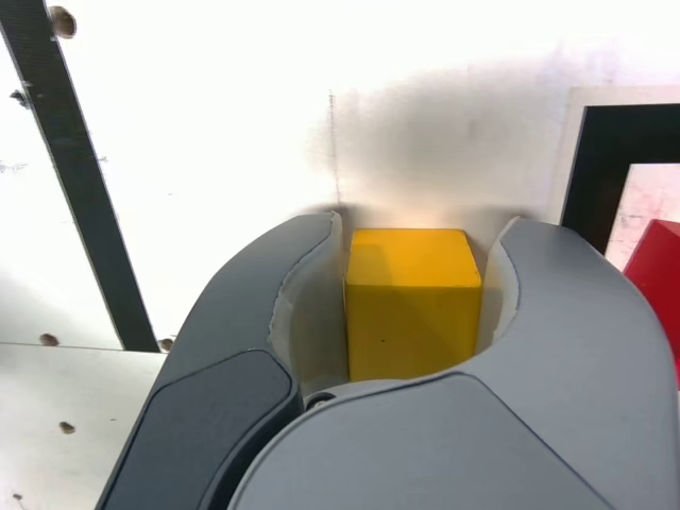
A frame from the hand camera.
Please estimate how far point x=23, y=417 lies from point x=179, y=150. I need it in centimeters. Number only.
20.3
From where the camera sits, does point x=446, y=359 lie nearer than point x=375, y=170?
Yes
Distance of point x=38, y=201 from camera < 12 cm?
No
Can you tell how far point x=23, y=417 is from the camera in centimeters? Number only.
24.0
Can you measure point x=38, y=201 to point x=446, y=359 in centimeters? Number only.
17.0
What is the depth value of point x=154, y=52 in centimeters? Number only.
13.6
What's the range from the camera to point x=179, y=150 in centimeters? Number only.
15.1
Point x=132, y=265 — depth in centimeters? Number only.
17.8
